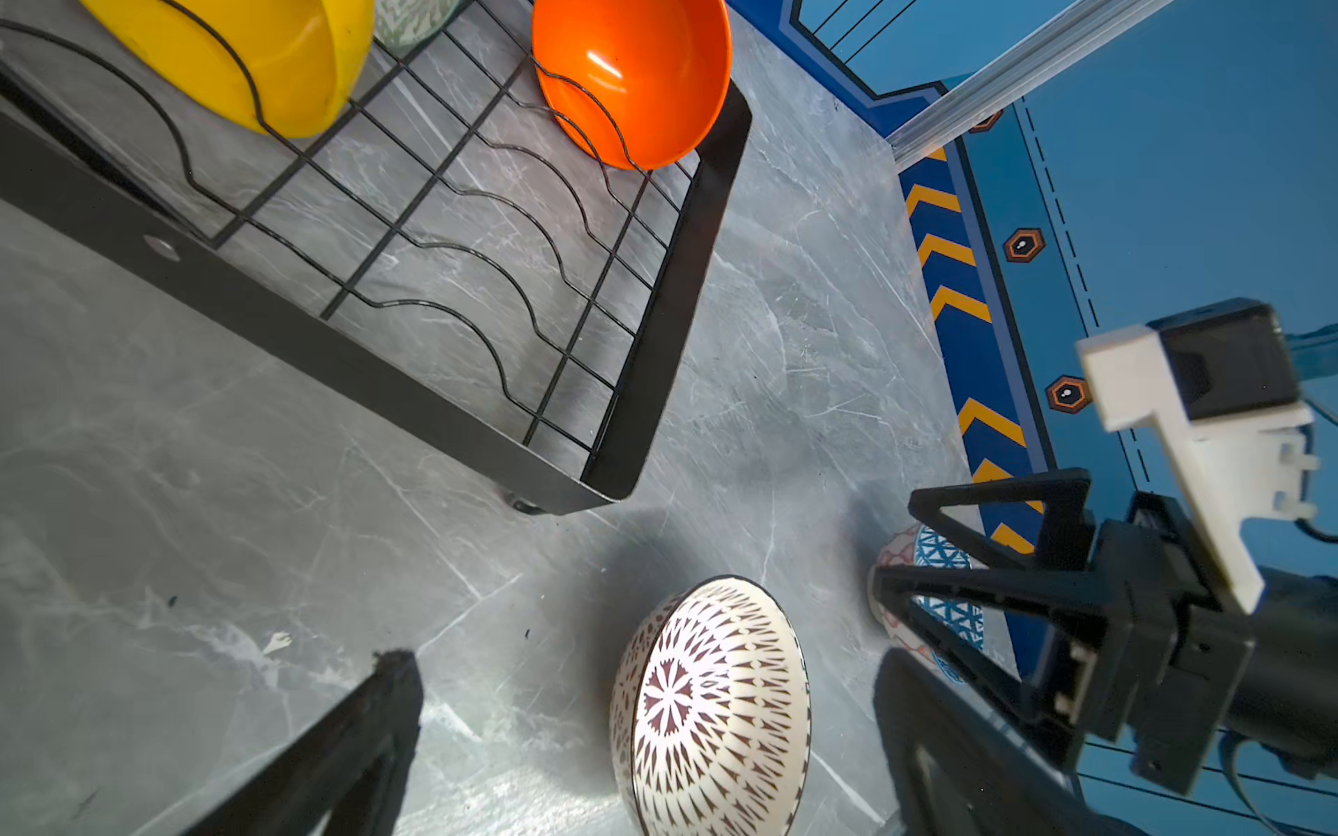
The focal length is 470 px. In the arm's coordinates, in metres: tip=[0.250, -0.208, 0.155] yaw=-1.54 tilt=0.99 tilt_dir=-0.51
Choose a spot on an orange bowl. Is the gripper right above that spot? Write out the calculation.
Orange bowl: pixel (637, 72)
Spot straight below the gripper: (440, 631)
Gap right in the image ≈ 0.059 m
Gap up in the image ≈ 0.296 m
Image right, in the arm's axes = (cos(yaw), sin(yaw)) = (cos(-1.54), sin(-1.54)) = (0.031, -1.000)
Image up, in the arm's axes = (-sin(yaw), cos(yaw)) = (1.000, 0.031)
Move = gap right × image right + gap up × image up = 0.059 × (0.031, -1.000) + 0.296 × (1.000, 0.031) = (0.298, -0.050) m
Goal = tip + move = (0.250, -0.208) + (0.298, -0.050) = (0.548, -0.258) m
Length of the move = √(0.298² + (-0.050)²) = 0.302 m
Lined up (within 0.02 m)? 0.302 ≥ 0.02, so no
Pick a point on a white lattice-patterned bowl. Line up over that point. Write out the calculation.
White lattice-patterned bowl: pixel (718, 708)
Spot straight below the gripper: (440, 631)
Gap right in the image ≈ 0.145 m
Gap up in the image ≈ -0.042 m
Image right, in the arm's axes = (cos(yaw), sin(yaw)) = (cos(-1.54), sin(-1.54)) = (0.031, -1.000)
Image up, in the arm's axes = (-sin(yaw), cos(yaw)) = (1.000, 0.031)
Move = gap right × image right + gap up × image up = 0.145 × (0.031, -1.000) + (-0.042) × (1.000, 0.031) = (-0.038, -0.146) m
Goal = tip + move = (0.250, -0.208) + (-0.038, -0.146) = (0.212, -0.354) m
Length of the move = √((-0.038)² + (-0.146)²) = 0.151 m
Already lined up (within 0.02 m)? 0.151 ≥ 0.02, so no
